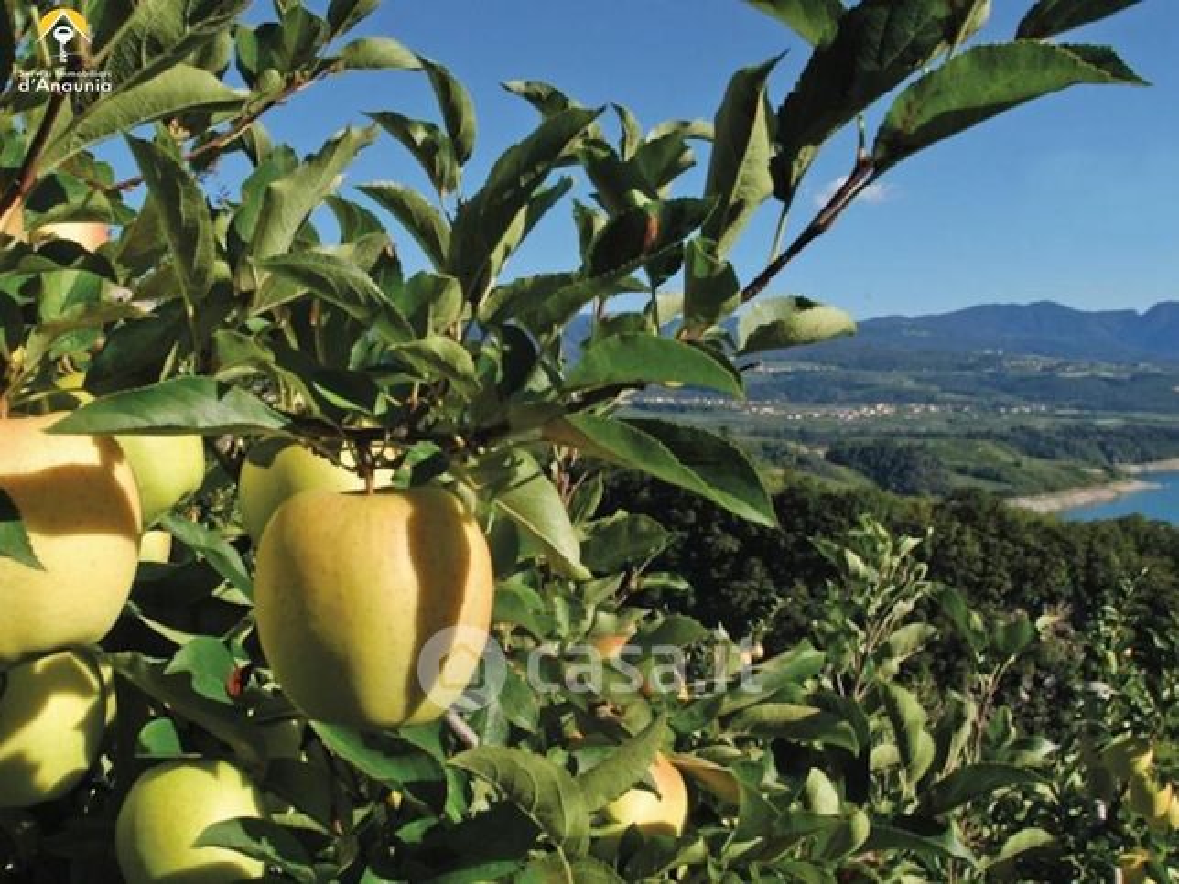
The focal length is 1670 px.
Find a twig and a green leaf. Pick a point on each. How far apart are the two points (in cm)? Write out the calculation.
Twig: at (815, 224), depth ≈ 53.1 cm
Green leaf: at (978, 94), depth ≈ 51.7 cm
Gap across the image ≈ 6.2 cm
Depth gap = 53.1 - 51.7 = 1.4 cm
Straight-line distance = √(gap across the image² + depth gap²) = √(6.2² + 1.4²) = 6.4 cm
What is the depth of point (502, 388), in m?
0.560
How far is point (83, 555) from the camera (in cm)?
57.8
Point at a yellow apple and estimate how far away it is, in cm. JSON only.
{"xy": [372, 603], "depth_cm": 57.1}
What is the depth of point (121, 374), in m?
0.609
